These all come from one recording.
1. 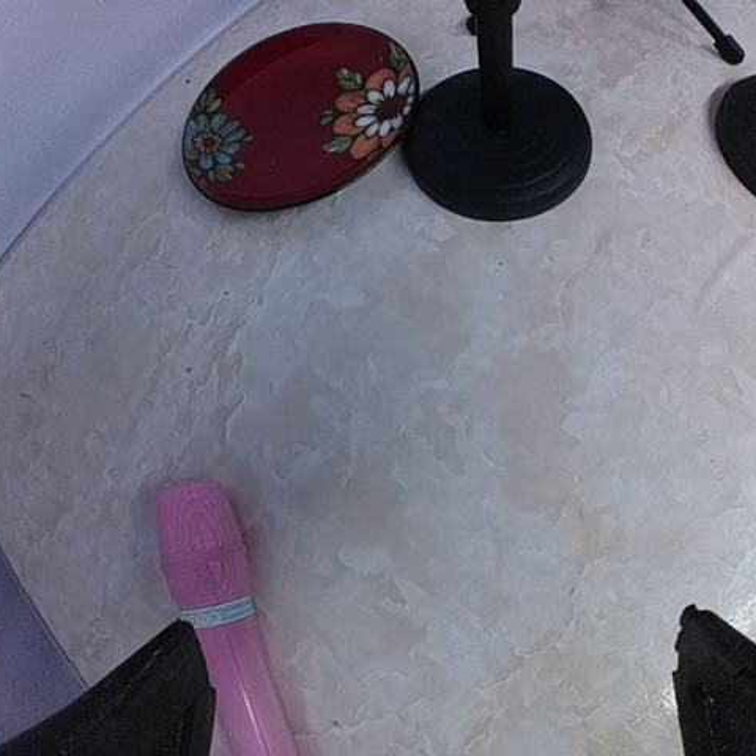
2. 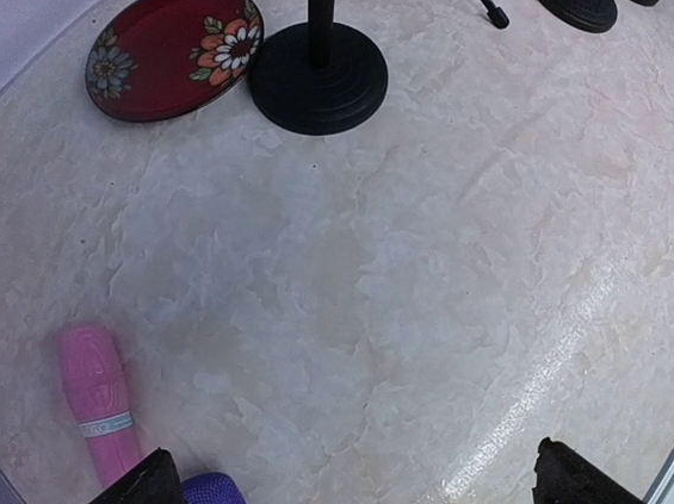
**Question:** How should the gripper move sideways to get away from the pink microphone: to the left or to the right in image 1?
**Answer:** right

